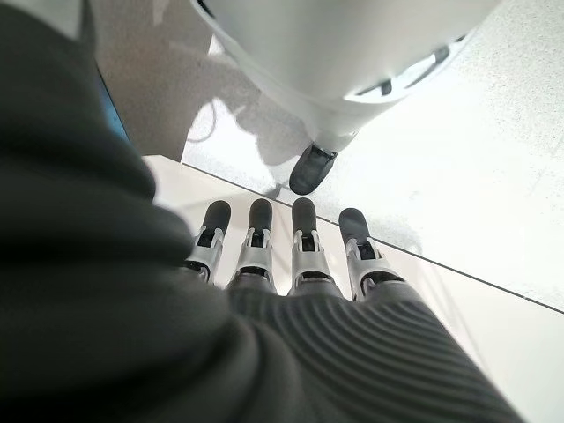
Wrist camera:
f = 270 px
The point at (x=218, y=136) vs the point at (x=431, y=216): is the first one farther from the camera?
yes
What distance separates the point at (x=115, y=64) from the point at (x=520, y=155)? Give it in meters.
0.847
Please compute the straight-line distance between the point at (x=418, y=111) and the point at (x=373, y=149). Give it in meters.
0.095
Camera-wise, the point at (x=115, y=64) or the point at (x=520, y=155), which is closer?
point at (x=520, y=155)
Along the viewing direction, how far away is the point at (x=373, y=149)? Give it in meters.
0.539
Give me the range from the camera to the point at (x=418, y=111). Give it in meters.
0.505
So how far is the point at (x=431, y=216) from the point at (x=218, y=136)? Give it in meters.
0.470
